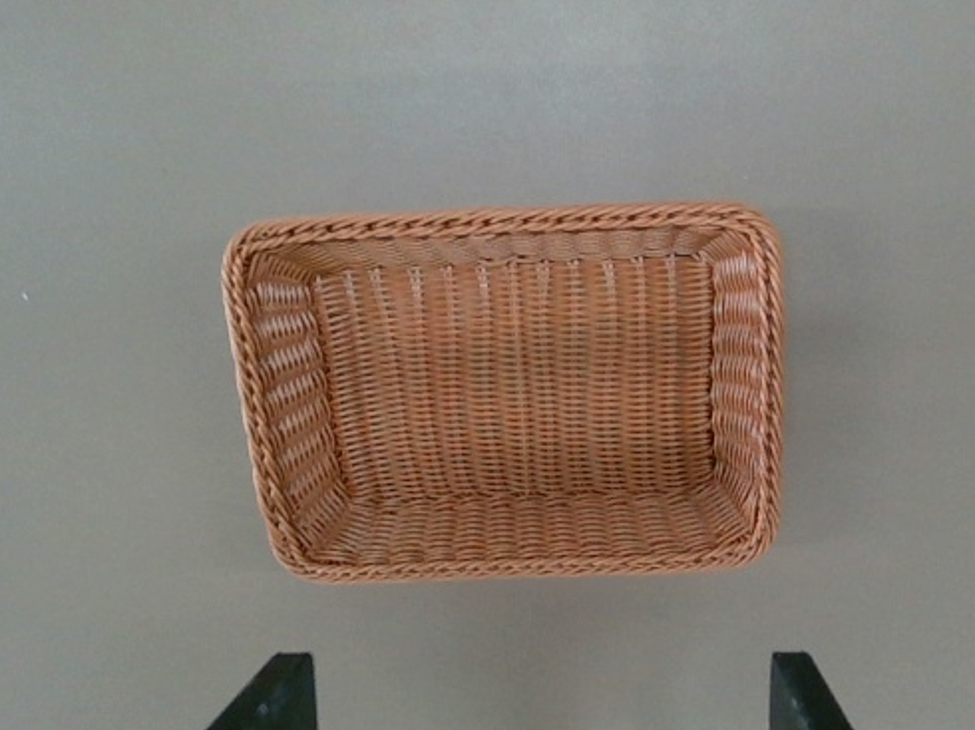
To bring the jaws onto the yellow basket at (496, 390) vertically in the wrist view, the gripper should travel 20 millimeters up.
In camera coordinates, the yellow basket has a depth of 548 millimeters.
The horizontal offset in the image from the tool tip to the yellow basket is 59 millimeters left.
